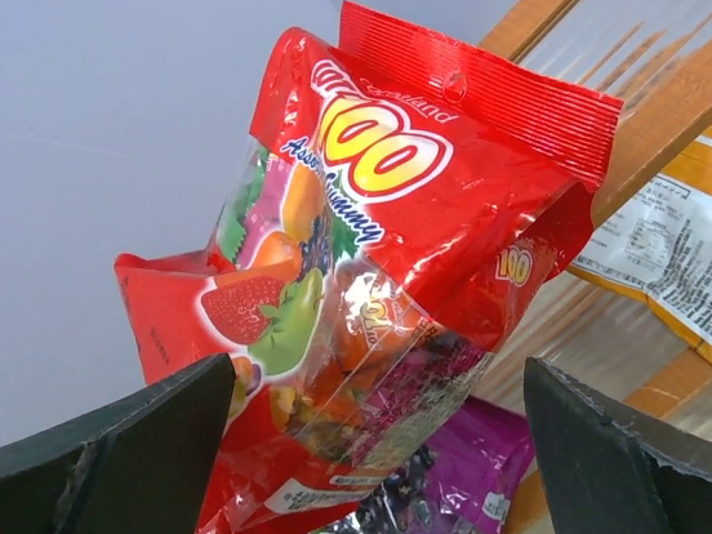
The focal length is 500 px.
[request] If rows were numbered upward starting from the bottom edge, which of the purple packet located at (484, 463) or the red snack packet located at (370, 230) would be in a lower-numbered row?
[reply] The purple packet
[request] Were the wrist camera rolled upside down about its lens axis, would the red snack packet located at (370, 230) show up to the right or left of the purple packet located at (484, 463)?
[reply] Right
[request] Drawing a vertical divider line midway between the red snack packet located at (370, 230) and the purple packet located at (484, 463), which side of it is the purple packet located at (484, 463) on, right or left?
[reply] Right
